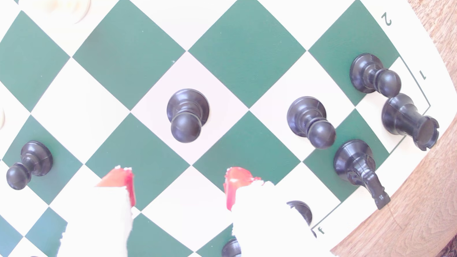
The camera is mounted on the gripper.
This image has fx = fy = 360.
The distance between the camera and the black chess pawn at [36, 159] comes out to 158 mm.
